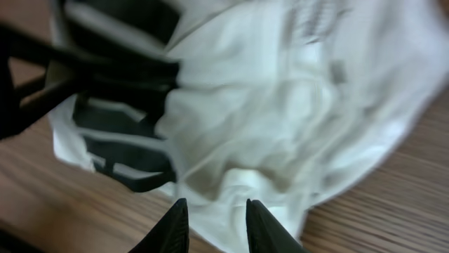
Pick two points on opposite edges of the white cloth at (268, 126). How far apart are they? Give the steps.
True size ≈ 17.4 cm
Opposite edges: (157, 126), (412, 126)
Size in pixels = 412 - 157 = 255 px
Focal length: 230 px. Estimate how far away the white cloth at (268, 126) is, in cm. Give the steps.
Depth = focal length * true size / size in pixels = 230 * 17.4 / 255 = 15.7 cm
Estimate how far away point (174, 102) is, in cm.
17.8
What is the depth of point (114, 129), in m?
0.173
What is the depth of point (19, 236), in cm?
31.3
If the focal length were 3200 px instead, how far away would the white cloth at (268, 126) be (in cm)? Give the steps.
Depth = focal length * true size / size in pixels = 3200 * 17.4 / 255 = 218.4 cm
